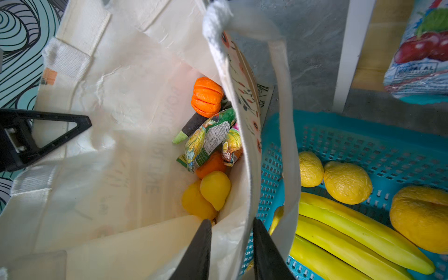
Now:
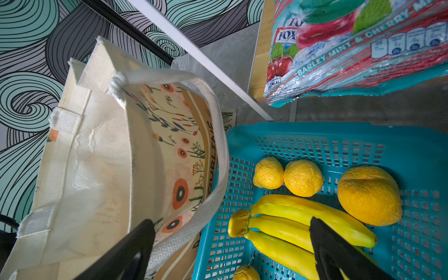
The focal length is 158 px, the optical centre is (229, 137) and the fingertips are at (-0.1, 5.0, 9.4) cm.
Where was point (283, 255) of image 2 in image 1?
[312, 259]
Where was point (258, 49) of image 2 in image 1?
[375, 15]
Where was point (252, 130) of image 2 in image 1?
[306, 118]
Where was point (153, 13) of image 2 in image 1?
out of view
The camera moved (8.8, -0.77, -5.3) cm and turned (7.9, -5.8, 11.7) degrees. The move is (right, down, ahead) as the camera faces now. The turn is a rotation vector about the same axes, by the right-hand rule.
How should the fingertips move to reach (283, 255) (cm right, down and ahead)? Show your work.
In image 1: (312, 259)
Lens distortion: small
Without the rotation = (312, 259) rotated by (-7.9, 5.8, -11.7) degrees = (377, 283)
Shift in x = 377 - 283 = 94 px
Pixels from centre = 377 - 229 = 148 px
Depth = (focal length * move right - pixels from centre * move ahead) / shift = (158 * 8.8 - 148 * (-5.3)) / 94 = (1390.4 - (-784.4)) / 94 = 2174.8 / 94 = 23.1 cm
Right of the camera ≈ 7.9 cm
Down from the camera ≈ 16.2 cm
From the fingertips = (right, down, depth) - fingertips = (7.9, 16.2, 23.1) - (-0.1, 5.0, 9.4) = (8.0, 11.2, 13.7) cm
Would the fingertips close on that exact spot? no
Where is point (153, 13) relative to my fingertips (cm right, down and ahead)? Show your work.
In image 1: out of view, so can't triangulate
Depth ≈ 10.7 cm
Right of the camera ≈ -5.2 cm
Down from the camera ≈ -7.9 cm
From the fingertips = (right, down, depth) - fingertips = (-5.2, -7.9, 10.7) - (-0.1, 5.0, 9.4) = (-5.1, -12.9, 1.3) cm
Would the fingertips close on that exact spot? no
